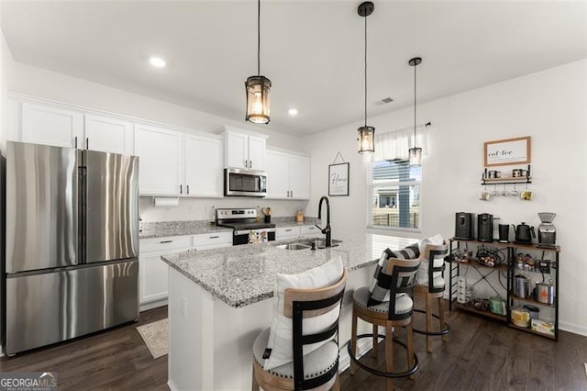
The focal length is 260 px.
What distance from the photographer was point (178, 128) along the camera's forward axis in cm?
363

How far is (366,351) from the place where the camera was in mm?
2281

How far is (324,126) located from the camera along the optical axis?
4.94 m

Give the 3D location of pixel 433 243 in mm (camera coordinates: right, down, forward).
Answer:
(1217, 419, 2236)

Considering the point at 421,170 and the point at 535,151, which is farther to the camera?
the point at 421,170

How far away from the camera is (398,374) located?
163 centimetres

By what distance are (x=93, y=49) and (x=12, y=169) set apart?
4.28 feet

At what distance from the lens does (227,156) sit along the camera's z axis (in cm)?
409

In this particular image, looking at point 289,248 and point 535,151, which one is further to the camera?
point 535,151

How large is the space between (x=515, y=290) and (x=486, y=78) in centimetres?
244

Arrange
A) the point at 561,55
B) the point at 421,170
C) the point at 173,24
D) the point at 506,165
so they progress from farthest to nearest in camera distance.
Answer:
the point at 421,170 > the point at 506,165 > the point at 561,55 > the point at 173,24

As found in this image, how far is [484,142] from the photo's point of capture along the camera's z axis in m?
3.26

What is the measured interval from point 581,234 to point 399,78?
98.6 inches

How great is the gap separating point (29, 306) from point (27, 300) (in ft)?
0.17

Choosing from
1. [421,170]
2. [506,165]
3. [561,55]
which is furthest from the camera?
[421,170]

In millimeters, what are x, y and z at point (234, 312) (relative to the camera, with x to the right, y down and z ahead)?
(-317, 627, 1378)

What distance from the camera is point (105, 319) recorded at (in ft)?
8.56

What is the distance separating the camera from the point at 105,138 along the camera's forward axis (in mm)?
3064

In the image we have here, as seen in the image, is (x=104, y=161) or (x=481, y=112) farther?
(x=481, y=112)

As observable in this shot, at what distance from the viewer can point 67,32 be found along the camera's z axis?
2.23 meters

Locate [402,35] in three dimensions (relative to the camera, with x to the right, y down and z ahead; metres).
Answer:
(0.95, -1.39, 2.24)

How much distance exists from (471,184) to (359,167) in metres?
1.74

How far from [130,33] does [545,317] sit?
16.6 ft
